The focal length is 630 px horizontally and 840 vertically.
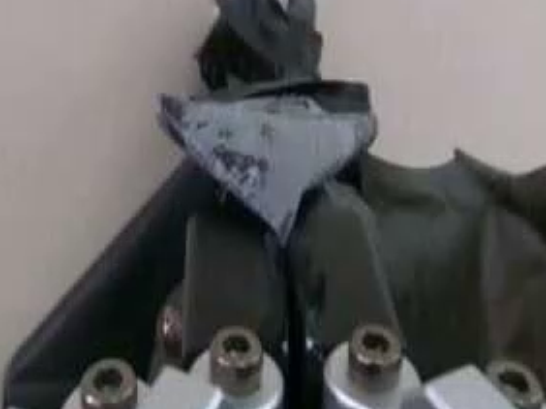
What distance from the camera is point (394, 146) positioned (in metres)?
0.496

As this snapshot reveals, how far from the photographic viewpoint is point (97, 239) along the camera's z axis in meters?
0.388

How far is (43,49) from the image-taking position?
351 millimetres

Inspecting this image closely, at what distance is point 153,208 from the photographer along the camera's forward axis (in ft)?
1.244

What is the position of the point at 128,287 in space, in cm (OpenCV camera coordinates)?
(-8.8, 3.8, 37.4)

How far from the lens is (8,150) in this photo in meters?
0.350

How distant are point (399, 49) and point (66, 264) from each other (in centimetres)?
27.0

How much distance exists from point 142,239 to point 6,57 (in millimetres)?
111

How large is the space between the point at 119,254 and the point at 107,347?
0.043m

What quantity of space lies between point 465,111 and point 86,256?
0.317m

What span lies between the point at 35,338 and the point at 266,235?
0.291 m

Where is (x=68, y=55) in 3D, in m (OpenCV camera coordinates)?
(-0.120, -0.066, 0.359)

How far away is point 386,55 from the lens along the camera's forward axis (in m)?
0.477

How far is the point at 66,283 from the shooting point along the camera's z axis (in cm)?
38.2

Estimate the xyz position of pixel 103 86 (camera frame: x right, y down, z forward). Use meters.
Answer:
(-0.103, -0.054, 0.372)

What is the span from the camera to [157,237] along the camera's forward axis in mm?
376

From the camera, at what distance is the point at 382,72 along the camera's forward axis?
47.8 centimetres
